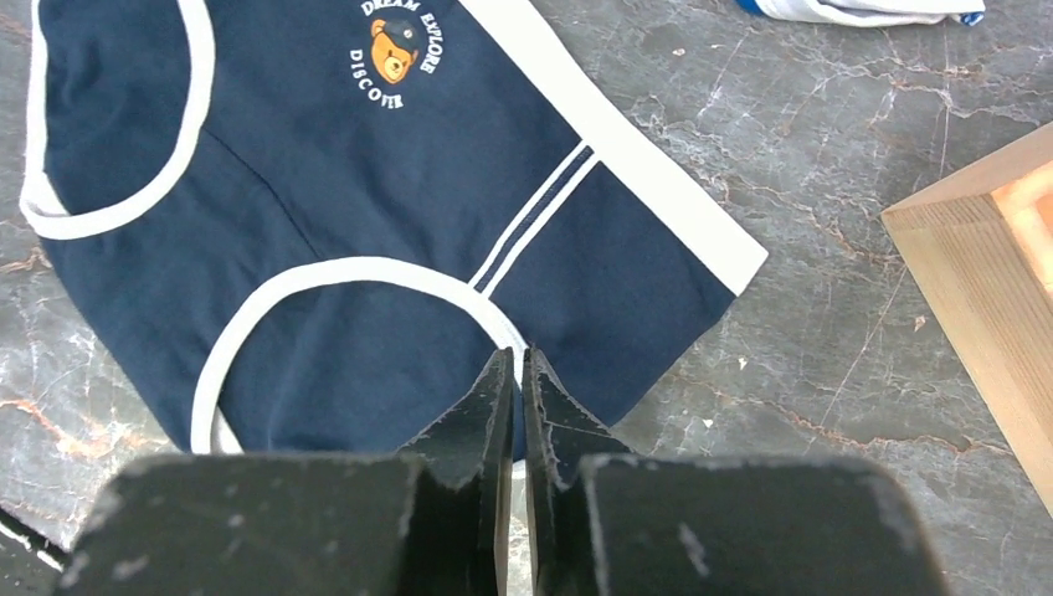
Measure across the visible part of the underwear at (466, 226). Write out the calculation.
Actual span: about 27.6 cm
Endpoints: (32, 226), (738, 226)
Apparent span = 738 - 32 = 706 px
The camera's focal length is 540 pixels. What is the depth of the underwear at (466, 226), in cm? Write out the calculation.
Depth = focal length * actual span / apparent span = 540 * 27.6 / 706 = 21.1 cm
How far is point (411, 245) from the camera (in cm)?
20.0
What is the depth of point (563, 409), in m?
0.10
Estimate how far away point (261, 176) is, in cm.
20.7
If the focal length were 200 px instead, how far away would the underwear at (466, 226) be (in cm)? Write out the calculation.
Depth = focal length * actual span / apparent span = 200 * 27.6 / 706 = 7.8 cm
